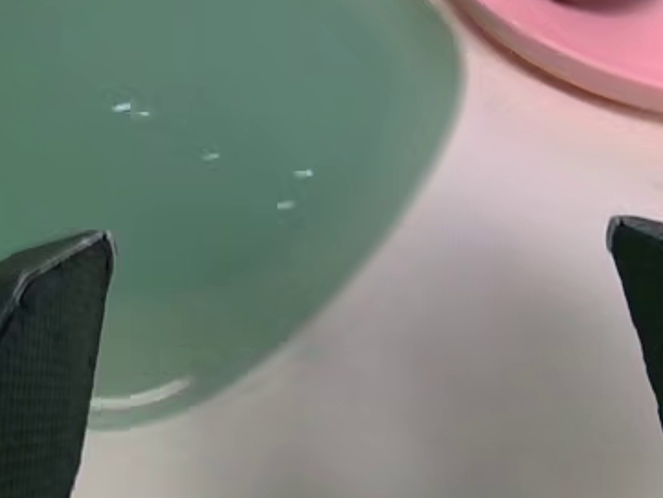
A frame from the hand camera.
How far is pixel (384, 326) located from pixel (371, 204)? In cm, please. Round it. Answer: 4
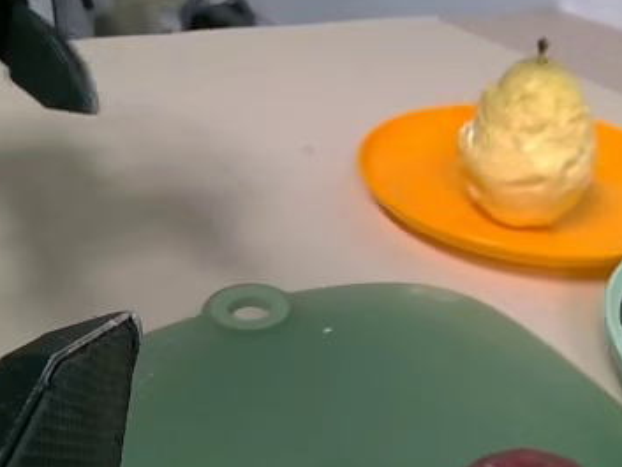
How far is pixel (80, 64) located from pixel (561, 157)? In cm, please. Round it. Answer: 23
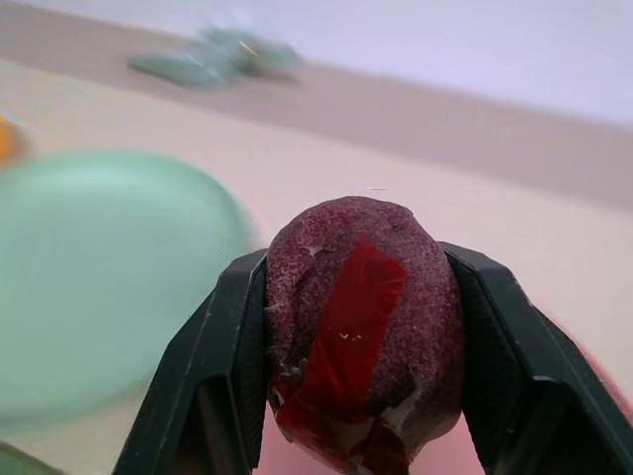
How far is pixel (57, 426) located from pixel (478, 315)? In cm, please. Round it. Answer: 18
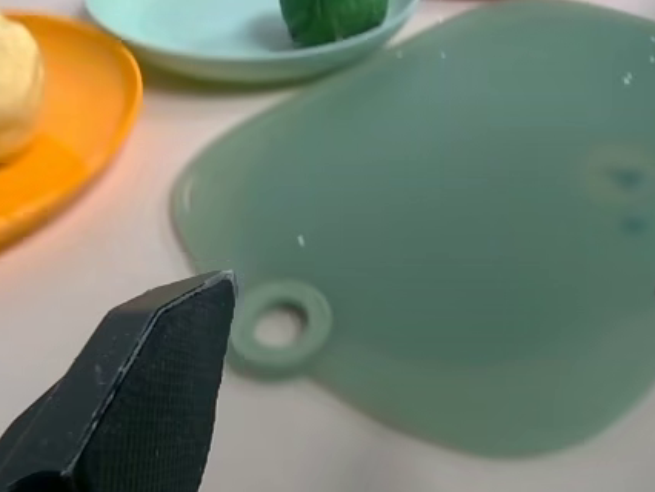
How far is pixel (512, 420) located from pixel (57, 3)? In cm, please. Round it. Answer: 38
